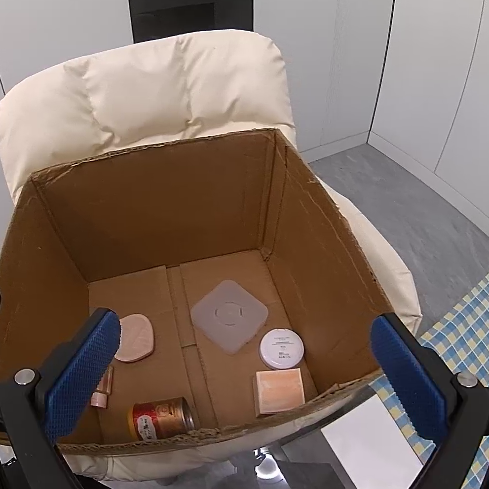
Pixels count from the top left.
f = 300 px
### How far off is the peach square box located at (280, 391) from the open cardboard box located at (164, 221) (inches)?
~10.0 in.

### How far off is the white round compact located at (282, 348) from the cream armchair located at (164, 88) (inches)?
~17.2 in.

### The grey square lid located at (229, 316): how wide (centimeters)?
~8.4 cm.

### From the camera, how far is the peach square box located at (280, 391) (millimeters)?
~298 mm.

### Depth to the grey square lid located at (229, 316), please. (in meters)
~0.379 m.

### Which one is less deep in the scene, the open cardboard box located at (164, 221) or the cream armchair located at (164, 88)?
The open cardboard box.

